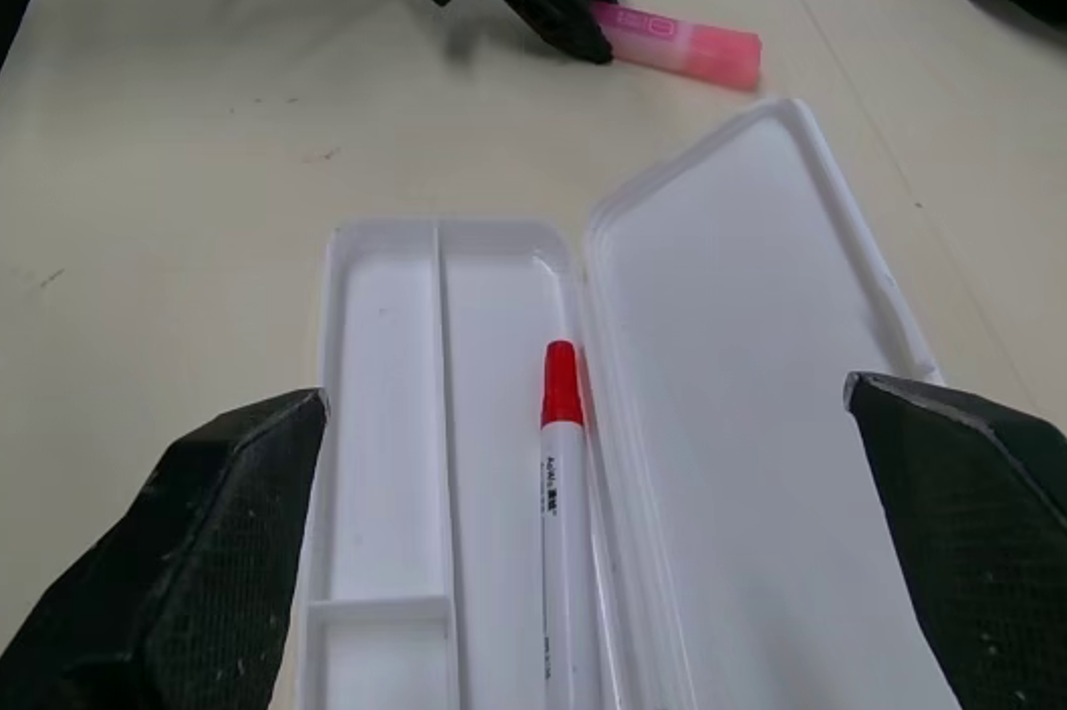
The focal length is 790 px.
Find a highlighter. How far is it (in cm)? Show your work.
Location: (723, 57)
Opposite edges: (604, 32), (758, 64)
Size in the image = √((758 − 604)² + (64 − 32)²) = 157 px
Physical size ≈ 7.4 cm
Depth = focal length × physical size ÷ size in the image = 790 × 7.4 ÷ 157 = 37.2 cm
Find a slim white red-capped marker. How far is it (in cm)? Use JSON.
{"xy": [571, 646], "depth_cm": 21.0}
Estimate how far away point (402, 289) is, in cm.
27.7
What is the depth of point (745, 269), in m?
0.225
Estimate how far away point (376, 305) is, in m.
0.271
